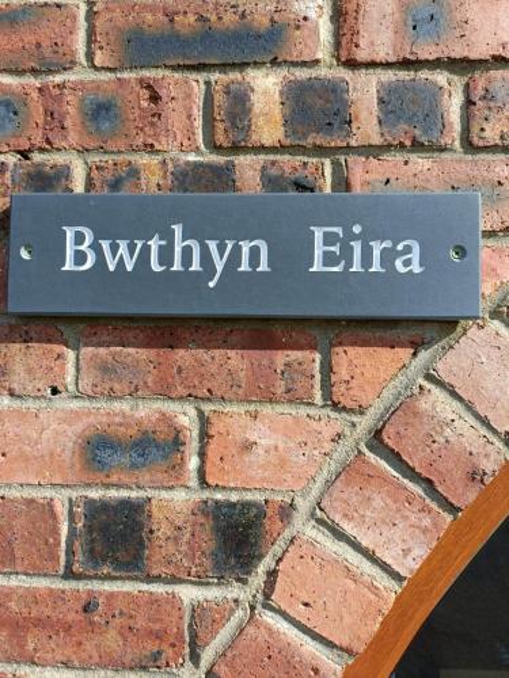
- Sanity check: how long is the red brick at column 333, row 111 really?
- About 0.7 feet, I think.
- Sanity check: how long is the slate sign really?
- About 1.4 feet, I think.
